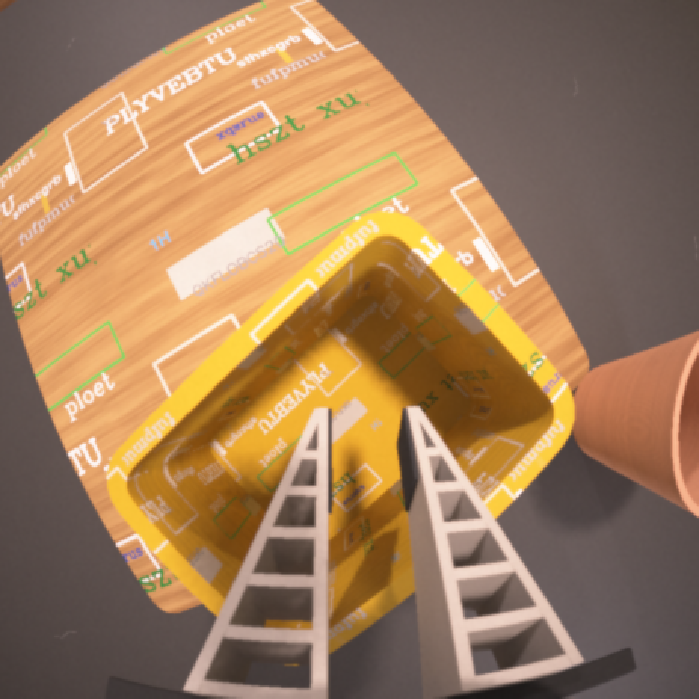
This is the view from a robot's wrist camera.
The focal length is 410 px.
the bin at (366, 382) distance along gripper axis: 0.060 metres.
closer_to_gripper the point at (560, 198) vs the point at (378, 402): The point at (378, 402).
